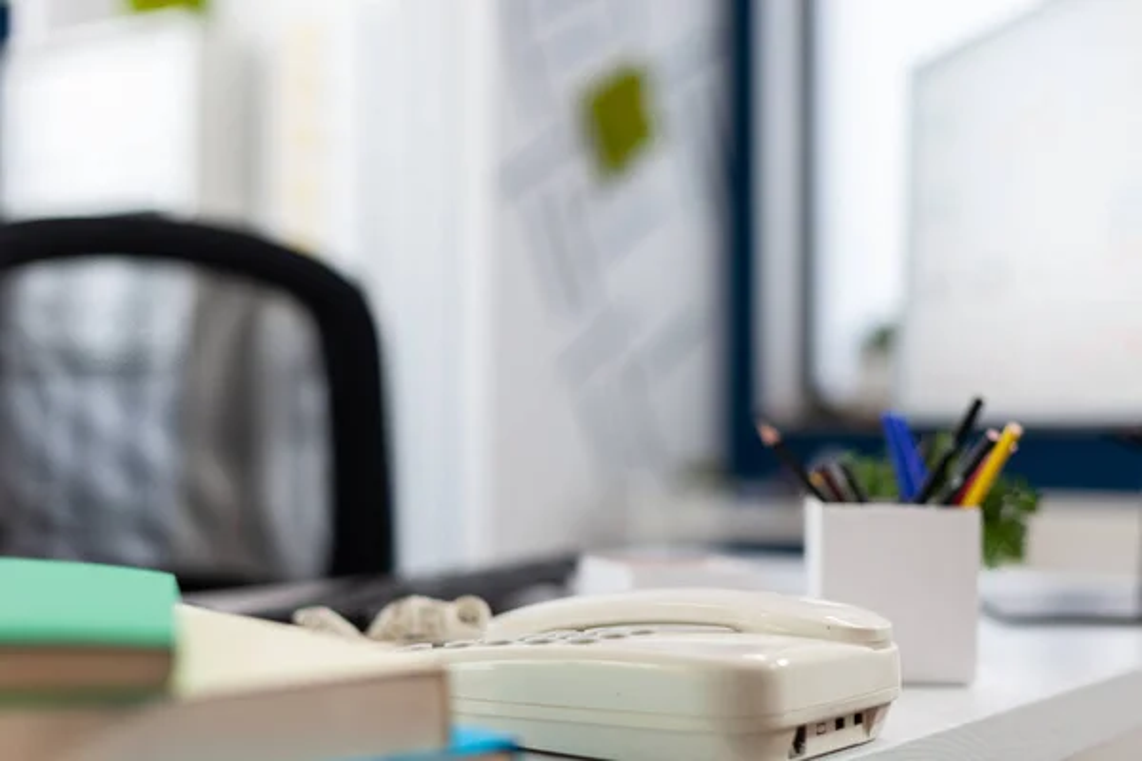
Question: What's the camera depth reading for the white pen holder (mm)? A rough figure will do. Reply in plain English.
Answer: Depth: 1143 mm.

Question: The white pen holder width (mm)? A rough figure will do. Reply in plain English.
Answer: I'd say 72 mm.

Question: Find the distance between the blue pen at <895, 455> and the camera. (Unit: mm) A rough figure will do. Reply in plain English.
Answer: 1183 mm, roughly.

